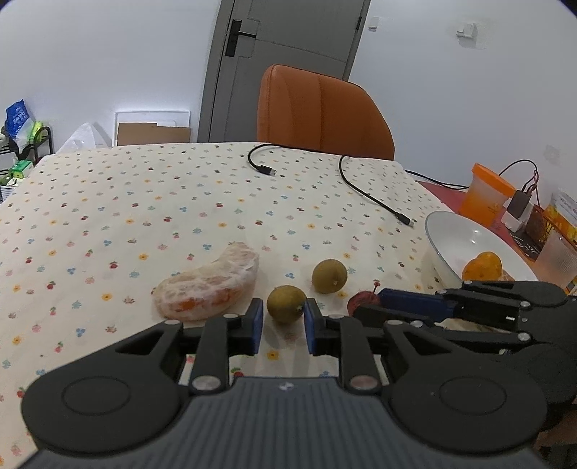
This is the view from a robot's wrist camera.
I need the actual distance from the small fruit at [329, 274] to the white bowl at [457, 238], not the on-screen one. Use a full sentence.

The white bowl at [457, 238] lies at a distance from the small fruit at [329, 274] of about 23.0 cm.

Depth reading at the white bowl at [457, 238]? Use a full sentence.

The white bowl at [457, 238] appears at a camera distance of 30.8 cm.

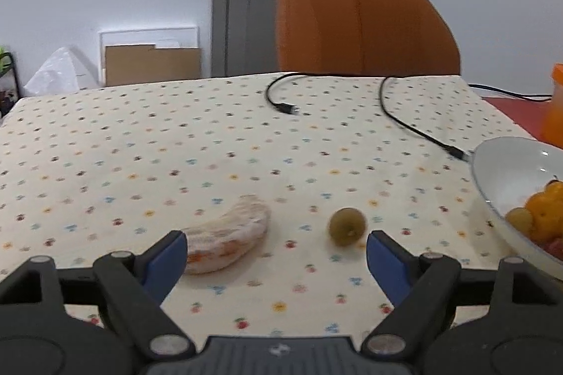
I need the actual distance from the orange at [549, 213] to the small fruit at [347, 224], not the on-screen one. Use a full sentence.

The small fruit at [347, 224] lies at a distance from the orange at [549, 213] of about 17.1 cm.

Depth reading at the orange at [549, 213]? Use a full sentence.

The orange at [549, 213] appears at a camera distance of 23.7 cm.

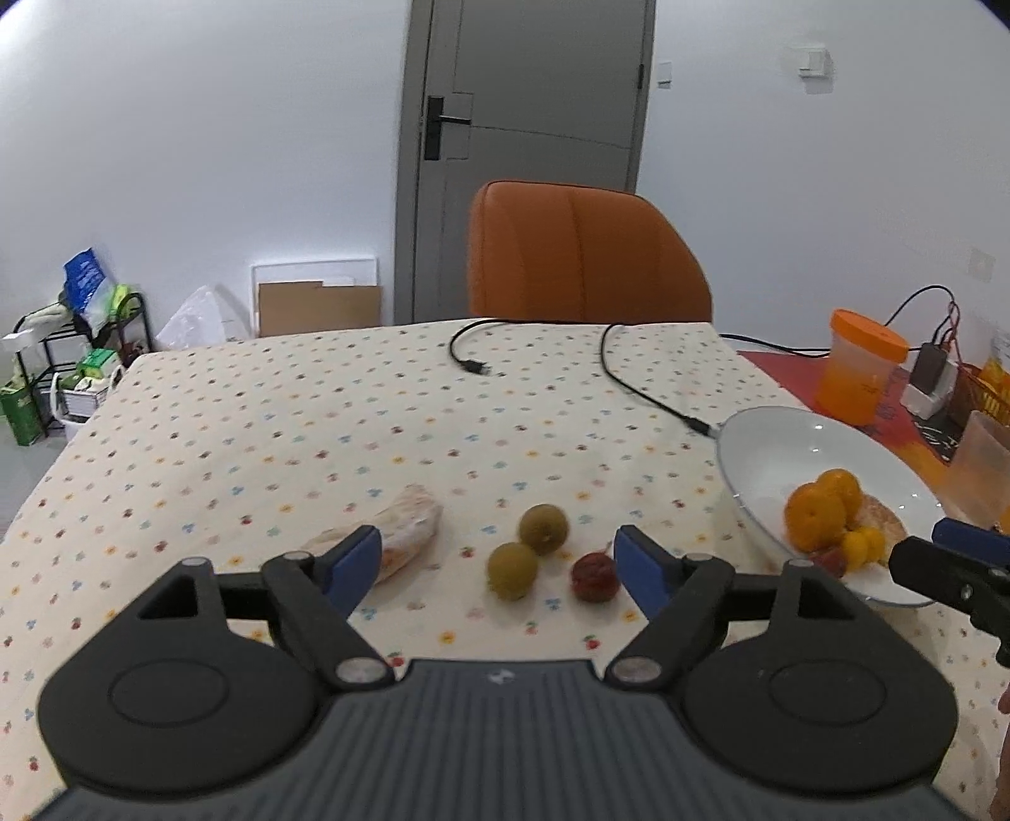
I need the actual distance from the small fruit at [513, 566] to the orange at [815, 514], not the on-screen one. Use a full sentence.

The orange at [815, 514] lies at a distance from the small fruit at [513, 566] of about 18.4 cm.

Depth reading at the small fruit at [513, 566]? Use a full sentence.

The small fruit at [513, 566] appears at a camera distance of 21.2 cm.

